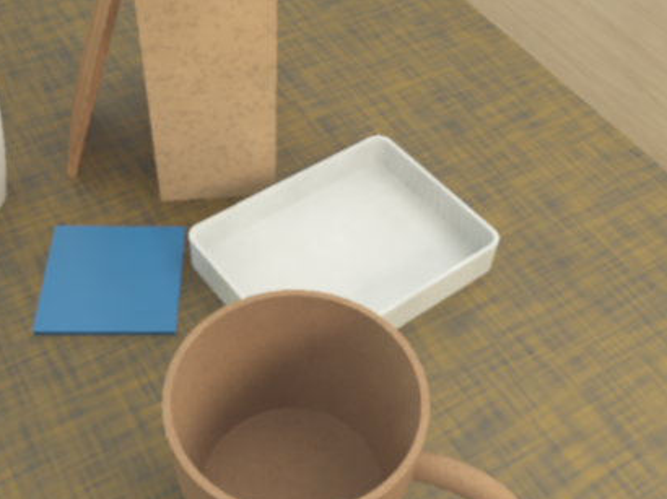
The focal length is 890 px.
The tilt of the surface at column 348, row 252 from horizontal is 0 degrees.
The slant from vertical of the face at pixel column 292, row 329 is 2 degrees.
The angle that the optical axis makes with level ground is 49 degrees.
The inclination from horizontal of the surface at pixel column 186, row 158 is 90 degrees.
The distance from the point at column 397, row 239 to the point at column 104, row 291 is 14.0 cm.
